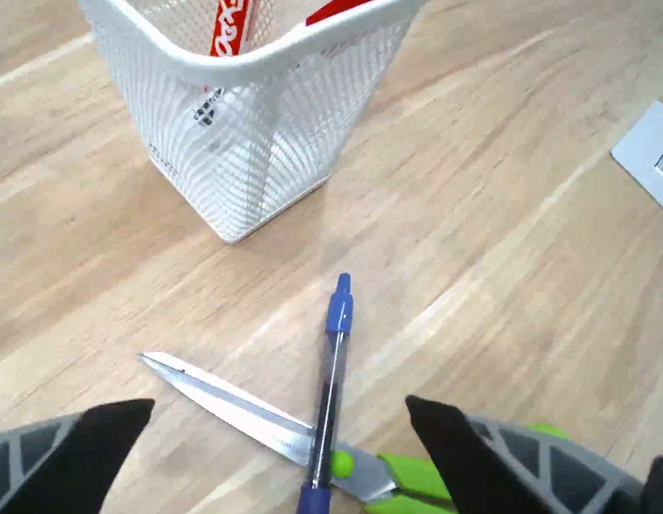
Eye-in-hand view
Report the depth value at the pen holder at (x=329, y=48). (Unit: cm) A rough figure will do. Leave out the unit.
12
How much distance separates the camera from the point at (x=52, y=274)? (Unit: cm) A rough figure will do. Leave out the unit.
17
What margin of depth does the point at (x=364, y=309) have over the point at (x=215, y=78)? (Unit: cm) A rough figure will do. Leave out the unit.
10
What's the camera's distance to the point at (x=649, y=308)? (Unit: cm) A rough figure will do. Leave out the unit.
23
